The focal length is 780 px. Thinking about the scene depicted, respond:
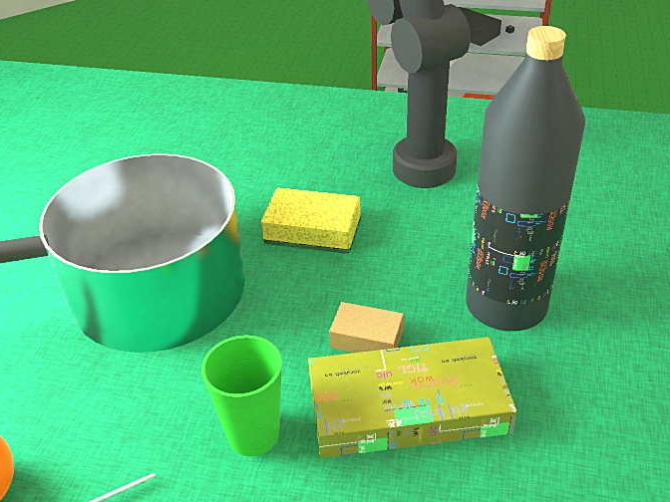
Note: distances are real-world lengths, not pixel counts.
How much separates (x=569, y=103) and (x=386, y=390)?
0.991 ft

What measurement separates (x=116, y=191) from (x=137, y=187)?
0.079ft

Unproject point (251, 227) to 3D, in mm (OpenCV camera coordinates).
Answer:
(-103, -29, 961)

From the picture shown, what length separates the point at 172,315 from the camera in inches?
30.91

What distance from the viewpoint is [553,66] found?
64.8cm

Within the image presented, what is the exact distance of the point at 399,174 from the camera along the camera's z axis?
1.013m

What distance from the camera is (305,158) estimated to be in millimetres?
1071

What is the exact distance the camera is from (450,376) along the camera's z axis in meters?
0.728

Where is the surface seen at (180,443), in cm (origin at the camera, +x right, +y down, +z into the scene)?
(-14.3, 17.9, 72.4)

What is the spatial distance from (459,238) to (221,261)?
0.297 meters

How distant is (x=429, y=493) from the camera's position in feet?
2.216

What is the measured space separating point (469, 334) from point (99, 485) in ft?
1.276

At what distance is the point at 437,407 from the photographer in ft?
2.303

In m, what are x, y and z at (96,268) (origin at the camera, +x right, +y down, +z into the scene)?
(-0.278, 0.020, 0.908)

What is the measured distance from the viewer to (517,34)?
260.5cm

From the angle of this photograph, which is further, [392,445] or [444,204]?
[444,204]

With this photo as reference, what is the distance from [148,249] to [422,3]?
0.427 m

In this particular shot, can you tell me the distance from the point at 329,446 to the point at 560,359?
10.11 inches

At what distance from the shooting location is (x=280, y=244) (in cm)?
93.0
